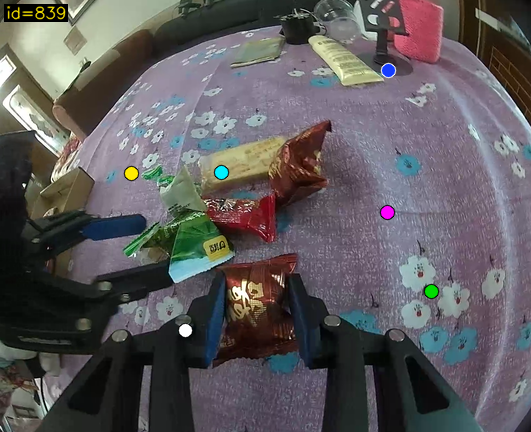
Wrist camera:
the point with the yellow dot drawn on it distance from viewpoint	9.1 inches
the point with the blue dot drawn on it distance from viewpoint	7.8 inches
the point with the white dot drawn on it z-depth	2.7 inches
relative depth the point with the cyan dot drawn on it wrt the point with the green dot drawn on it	2.8 inches
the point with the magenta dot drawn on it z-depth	5.0 inches
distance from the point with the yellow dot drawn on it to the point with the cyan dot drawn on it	5.8 inches
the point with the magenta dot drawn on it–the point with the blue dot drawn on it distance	8.3 inches
